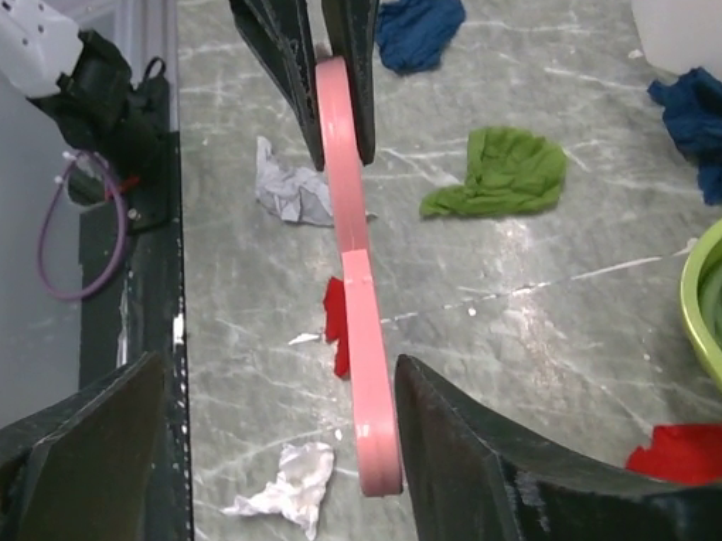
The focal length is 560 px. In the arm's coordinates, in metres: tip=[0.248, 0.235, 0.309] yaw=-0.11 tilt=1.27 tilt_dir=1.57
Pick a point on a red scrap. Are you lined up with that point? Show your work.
Red scrap: pixel (334, 298)
Where the gripper would land, going straight down: (431, 468)
Gap right in the image ≈ -0.069 m
Gap up in the image ≈ 0.142 m
Image right, in the arm's axes = (cos(yaw), sin(yaw)) = (cos(-0.11), sin(-0.11)) = (0.994, -0.110)
Image up, in the arm's axes = (-sin(yaw), cos(yaw)) = (0.110, 0.994)
Move = gap right × image right + gap up × image up = -0.069 × (0.994, -0.110) + 0.142 × (0.110, 0.994) = (-0.053, 0.149) m
New position = tip + move = (0.248, 0.235) + (-0.053, 0.149) = (0.195, 0.384) m
Length of the move = √((-0.053)² + 0.149²) = 0.158 m
Lined up (within 0.02 m)? 0.158 ≥ 0.02, so no
